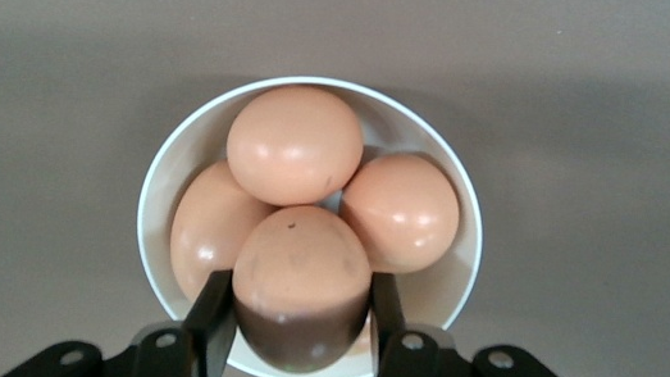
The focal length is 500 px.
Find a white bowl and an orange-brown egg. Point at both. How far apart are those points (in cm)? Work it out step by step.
White bowl: pixel (434, 291), depth ≈ 19.0 cm
Orange-brown egg: pixel (301, 278), depth ≈ 14.2 cm
Offset in the image plane ≈ 5.2 cm
Depth offset = 19.0 - 14.2 = 4.8 cm
Straight-line distance = √(offset in the image plane² + depth offset²) = √(5.2² + 4.8²) = 7.1 cm
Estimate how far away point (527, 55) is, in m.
0.195
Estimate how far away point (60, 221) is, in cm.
22.4
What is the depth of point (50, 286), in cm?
23.4
